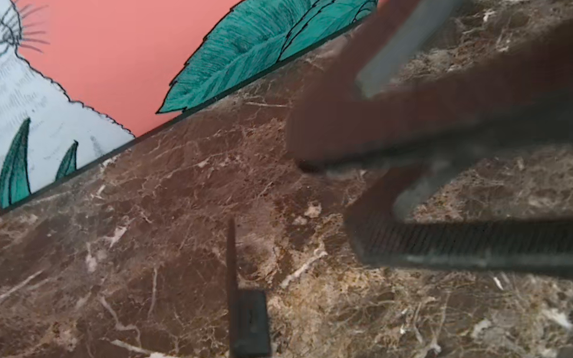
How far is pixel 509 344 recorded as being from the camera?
250 millimetres

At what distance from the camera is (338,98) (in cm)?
7.2

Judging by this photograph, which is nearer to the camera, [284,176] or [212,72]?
[284,176]

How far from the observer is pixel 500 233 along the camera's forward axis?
91mm

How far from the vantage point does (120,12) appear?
0.351 meters

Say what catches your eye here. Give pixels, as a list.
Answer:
- thin black plate [254,324]

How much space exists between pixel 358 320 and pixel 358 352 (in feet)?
0.066

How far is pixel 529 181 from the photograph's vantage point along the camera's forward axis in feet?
1.104

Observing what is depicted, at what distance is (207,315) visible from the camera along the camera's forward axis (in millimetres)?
261

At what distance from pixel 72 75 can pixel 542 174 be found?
0.404 m

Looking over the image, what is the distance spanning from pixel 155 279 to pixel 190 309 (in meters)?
0.036

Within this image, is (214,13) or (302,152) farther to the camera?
(214,13)

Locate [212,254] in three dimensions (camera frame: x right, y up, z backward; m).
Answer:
(-0.058, -0.054, -0.294)

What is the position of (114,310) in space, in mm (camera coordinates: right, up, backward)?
(-123, -87, -264)

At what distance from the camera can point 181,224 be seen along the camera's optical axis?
31.3 cm

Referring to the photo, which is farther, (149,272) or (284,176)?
(284,176)

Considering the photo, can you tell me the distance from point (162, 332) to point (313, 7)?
401mm

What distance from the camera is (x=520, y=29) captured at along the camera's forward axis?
48.5 centimetres
